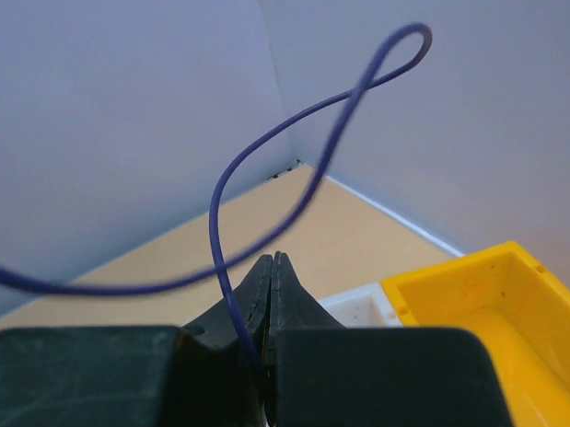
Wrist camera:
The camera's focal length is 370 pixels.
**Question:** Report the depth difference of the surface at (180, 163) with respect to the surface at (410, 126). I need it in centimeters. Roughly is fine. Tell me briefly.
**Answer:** By about 19 cm.

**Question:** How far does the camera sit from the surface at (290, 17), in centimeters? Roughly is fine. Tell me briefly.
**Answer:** Estimated at 47 cm.

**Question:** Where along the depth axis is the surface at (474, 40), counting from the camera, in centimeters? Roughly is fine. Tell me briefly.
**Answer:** Looks like 27 cm.

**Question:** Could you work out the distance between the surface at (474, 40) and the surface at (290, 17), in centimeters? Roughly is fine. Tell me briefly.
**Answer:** Best guess: 27 cm.

